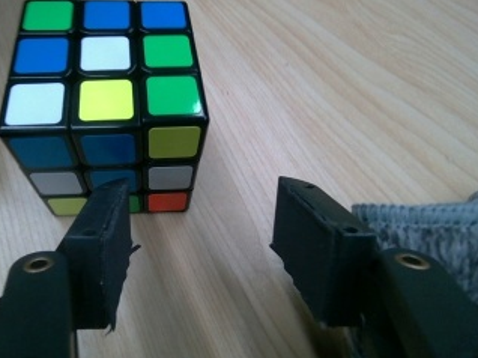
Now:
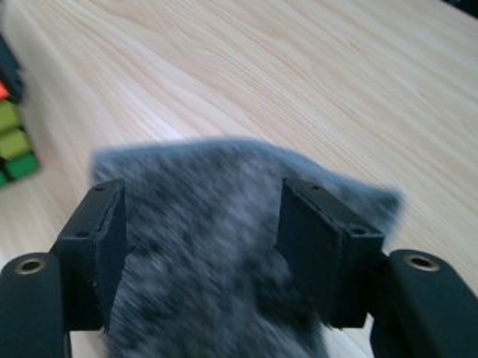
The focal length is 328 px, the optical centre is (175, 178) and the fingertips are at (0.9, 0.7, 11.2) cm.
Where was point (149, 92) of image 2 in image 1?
[336, 90]
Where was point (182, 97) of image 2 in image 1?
[380, 100]
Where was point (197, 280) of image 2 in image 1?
out of view
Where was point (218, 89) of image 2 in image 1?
[428, 93]
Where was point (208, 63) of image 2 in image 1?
[407, 55]
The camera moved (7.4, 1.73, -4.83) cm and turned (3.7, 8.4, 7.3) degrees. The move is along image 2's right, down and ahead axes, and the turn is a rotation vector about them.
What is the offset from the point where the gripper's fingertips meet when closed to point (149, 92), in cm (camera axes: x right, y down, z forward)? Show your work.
Match in image 1: (336, 90)
Lens distortion: small
With the camera's turn undone = (336, 90) rotated by (-3.7, -8.4, -7.3) degrees = (268, 101)
Shift in x = 268 - 149 = 119 px
Pixels from centre = 268 - 175 = 93 px
Depth = (focal length * move right - pixels from centre * move ahead) / shift = (328 * 7.4 - 93 * (-4.83)) / 119 = (2427.2 - (-449.19)) / 119 = 2876.39 / 119 = 24.2 cm
Right of the camera = (x - centre x) * depth / focal length = (149 - 175) * 24.2 / 328 = -1.9 cm
Down from the camera = (y - centre y) * depth / focal length = (92 - 178) * 24.2 / 328 = -6.3 cm
From the fingertips = (right, down, depth) - fingertips = (-1.9, -6.3, 24.2) - (0.9, 0.7, 11.2) = (-2.8, -7.0, 13.0) cm
Between the fingers? no
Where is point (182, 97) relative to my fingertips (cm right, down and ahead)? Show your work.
Match in image 1: (380, 100)
Lens distortion: small
With the camera's turn undone = (380, 100) rotated by (-3.7, -8.4, -7.3) degrees = (307, 107)
Shift in x = 307 - 182 = 125 px
Pixels from centre = 307 - 175 = 132 px
Depth = (focal length * move right - pixels from centre * move ahead) / shift = (328 * 7.4 - 132 * (-4.83)) / 125 = (2427.2 - (-637.56)) / 125 = 3064.76 / 125 = 24.5 cm
Right of the camera = (x - centre x) * depth / focal length = (182 - 175) * 24.5 / 328 = 0.5 cm
Down from the camera = (y - centre y) * depth / focal length = (97 - 178) * 24.5 / 328 = -6.1 cm
From the fingertips = (right, down, depth) - fingertips = (0.5, -6.1, 24.5) - (0.9, 0.7, 11.2) = (-0.4, -6.8, 13.3) cm
Between the fingers? no
